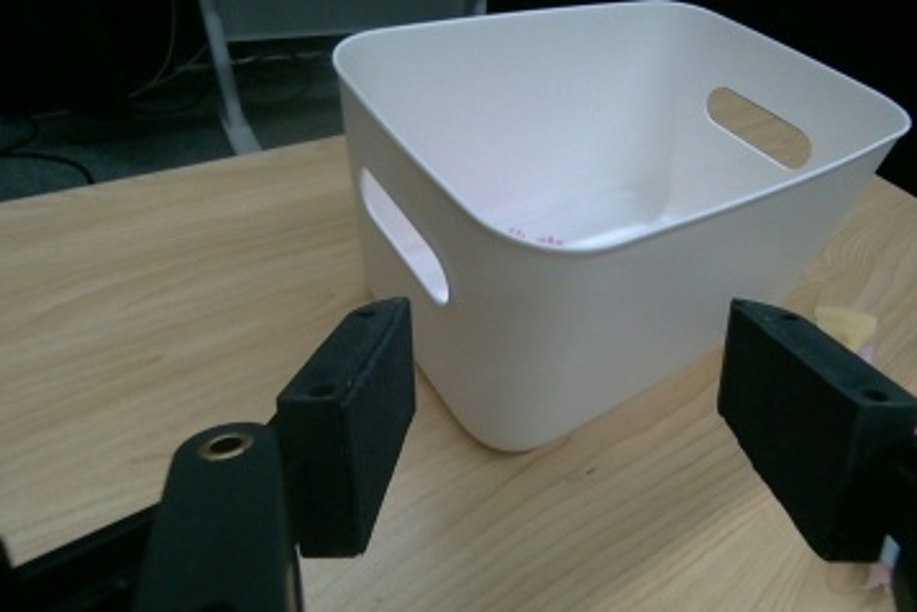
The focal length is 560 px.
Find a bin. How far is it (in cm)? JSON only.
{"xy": [587, 165], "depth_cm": 42.0}
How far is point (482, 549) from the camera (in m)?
0.253
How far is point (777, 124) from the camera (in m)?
0.609
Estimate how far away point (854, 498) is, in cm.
7.1
